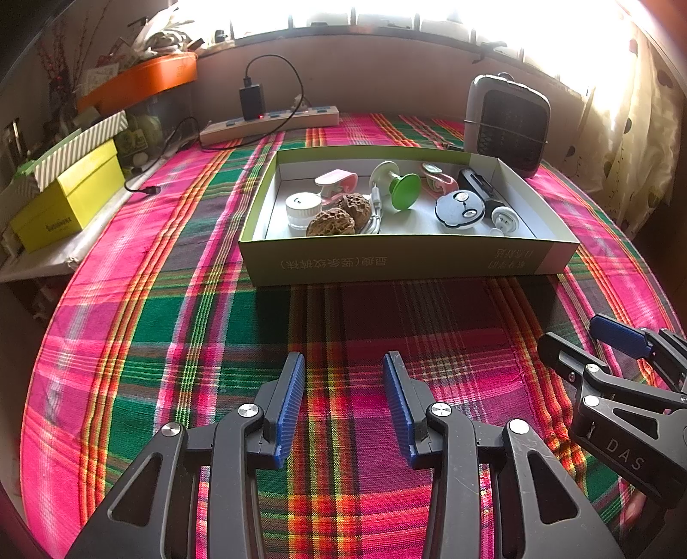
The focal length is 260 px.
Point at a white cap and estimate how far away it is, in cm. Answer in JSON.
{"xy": [304, 206], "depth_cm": 18.0}
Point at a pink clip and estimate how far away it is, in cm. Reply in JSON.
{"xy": [337, 183], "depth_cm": 20.0}
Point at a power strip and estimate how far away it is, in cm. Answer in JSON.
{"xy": [316, 117], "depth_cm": 38.1}
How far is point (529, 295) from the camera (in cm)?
15.5
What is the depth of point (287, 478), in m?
0.092
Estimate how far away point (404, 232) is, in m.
0.191
